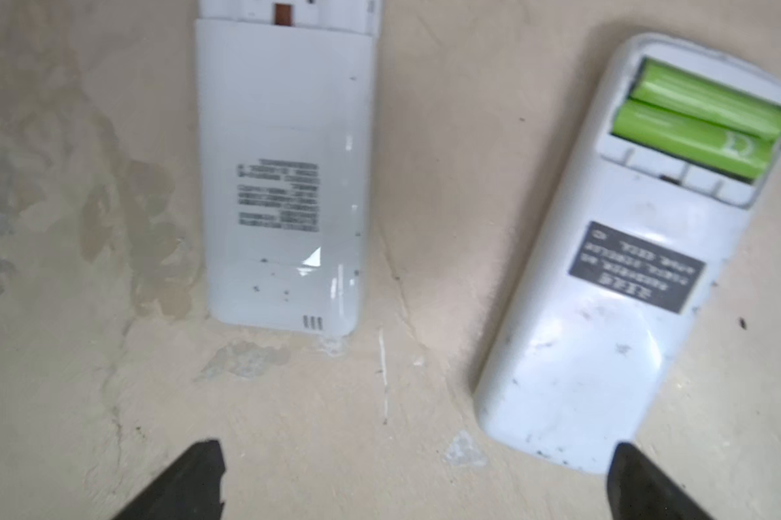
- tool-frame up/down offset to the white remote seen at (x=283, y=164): up by 1.6 inches
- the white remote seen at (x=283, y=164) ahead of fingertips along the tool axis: 2.6 inches
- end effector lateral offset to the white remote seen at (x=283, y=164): left by 1.5 inches
